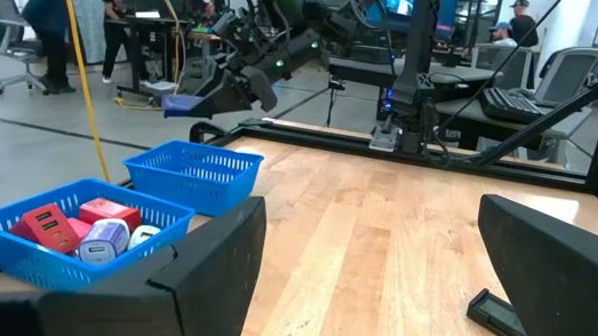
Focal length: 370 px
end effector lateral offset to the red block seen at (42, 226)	Left: 26 cm
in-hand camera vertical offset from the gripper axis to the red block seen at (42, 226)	Down: 12 cm
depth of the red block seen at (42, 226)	31 cm
